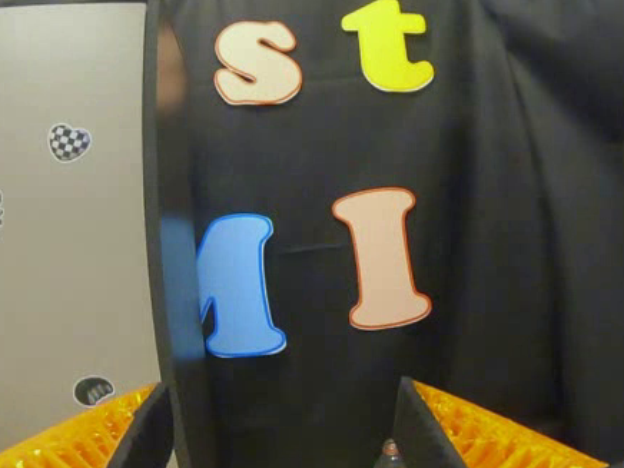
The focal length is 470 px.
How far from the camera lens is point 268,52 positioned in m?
0.77

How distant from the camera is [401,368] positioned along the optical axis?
2.575 feet

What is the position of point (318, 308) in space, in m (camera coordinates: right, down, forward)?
(0.011, 0.141, 0.764)

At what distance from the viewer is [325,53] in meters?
0.78

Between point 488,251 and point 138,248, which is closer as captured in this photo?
point 138,248

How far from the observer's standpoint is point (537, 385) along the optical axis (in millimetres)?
788

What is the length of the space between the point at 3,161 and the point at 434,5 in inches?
32.46

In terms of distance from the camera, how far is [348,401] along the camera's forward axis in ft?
2.52

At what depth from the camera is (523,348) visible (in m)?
0.79

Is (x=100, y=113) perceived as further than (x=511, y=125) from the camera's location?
No

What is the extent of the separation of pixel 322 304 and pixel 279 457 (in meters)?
0.33

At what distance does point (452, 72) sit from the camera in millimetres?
805

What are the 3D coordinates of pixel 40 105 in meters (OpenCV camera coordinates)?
(-0.273, -0.146, 0.400)

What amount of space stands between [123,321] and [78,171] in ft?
0.56

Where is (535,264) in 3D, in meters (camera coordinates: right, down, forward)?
(0.404, 0.067, 0.780)

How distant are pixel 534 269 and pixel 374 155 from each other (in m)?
0.38

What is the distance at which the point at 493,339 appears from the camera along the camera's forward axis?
31.22 inches

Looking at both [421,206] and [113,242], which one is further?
[421,206]

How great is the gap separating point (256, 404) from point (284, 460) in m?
0.14

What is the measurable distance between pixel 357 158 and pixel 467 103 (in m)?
0.25

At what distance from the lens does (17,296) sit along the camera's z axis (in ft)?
1.25
